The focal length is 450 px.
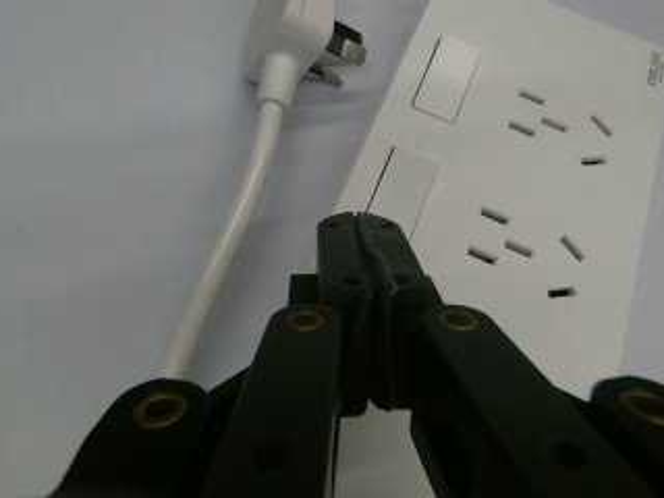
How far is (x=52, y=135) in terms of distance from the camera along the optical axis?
0.145 m

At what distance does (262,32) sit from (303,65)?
19 mm

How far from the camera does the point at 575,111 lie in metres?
0.141

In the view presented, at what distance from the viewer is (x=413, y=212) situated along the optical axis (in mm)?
124

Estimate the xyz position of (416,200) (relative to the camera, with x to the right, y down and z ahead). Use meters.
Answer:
(0.023, -0.013, 0.125)

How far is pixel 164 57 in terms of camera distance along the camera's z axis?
159 millimetres

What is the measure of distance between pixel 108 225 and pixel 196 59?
0.223 ft

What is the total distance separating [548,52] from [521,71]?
13 mm

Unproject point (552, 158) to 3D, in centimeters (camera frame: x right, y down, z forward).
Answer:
(6.6, -2.7, 13.4)

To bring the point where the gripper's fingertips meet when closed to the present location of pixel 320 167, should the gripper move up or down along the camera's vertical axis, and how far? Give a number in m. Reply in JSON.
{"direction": "up", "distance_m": 0.030}

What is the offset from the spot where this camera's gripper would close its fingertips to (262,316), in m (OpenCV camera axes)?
(-0.029, 0.018, 0.024)

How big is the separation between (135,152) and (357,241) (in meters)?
0.092

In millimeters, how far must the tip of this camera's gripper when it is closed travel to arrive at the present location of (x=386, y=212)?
18

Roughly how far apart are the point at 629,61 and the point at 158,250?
0.165 metres

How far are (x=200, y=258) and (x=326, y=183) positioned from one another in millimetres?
48

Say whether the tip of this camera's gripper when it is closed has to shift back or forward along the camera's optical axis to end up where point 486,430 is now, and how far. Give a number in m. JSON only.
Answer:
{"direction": "back", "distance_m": 0.057}

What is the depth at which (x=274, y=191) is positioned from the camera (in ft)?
0.486

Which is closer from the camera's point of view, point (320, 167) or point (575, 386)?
point (575, 386)

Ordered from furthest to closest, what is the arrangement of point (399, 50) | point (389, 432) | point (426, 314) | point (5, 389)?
point (399, 50)
point (5, 389)
point (389, 432)
point (426, 314)

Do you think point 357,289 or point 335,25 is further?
point 335,25

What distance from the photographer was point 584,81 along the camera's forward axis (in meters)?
0.145

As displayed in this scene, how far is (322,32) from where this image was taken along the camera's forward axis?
0.133 m

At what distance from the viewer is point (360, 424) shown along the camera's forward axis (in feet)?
0.321

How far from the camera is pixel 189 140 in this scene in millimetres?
150

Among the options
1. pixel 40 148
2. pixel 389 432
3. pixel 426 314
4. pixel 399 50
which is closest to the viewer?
pixel 426 314

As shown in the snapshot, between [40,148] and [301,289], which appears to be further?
[40,148]

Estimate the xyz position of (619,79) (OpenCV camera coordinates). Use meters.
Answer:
(0.093, -0.055, 0.147)
